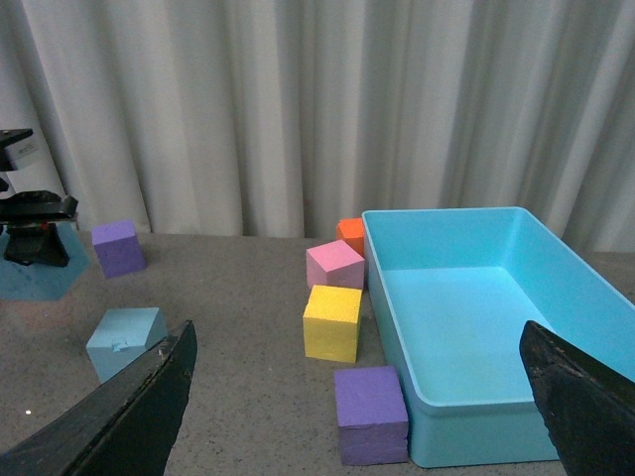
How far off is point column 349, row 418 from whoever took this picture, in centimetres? 32.4 cm.
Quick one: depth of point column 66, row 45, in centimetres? 54.2 cm from the camera.
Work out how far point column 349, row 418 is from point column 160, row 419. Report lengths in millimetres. Best guess: 273 mm.
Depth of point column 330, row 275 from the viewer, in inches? Roughly 19.9 in.
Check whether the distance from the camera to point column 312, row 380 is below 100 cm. Yes.
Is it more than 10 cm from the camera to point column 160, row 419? No.
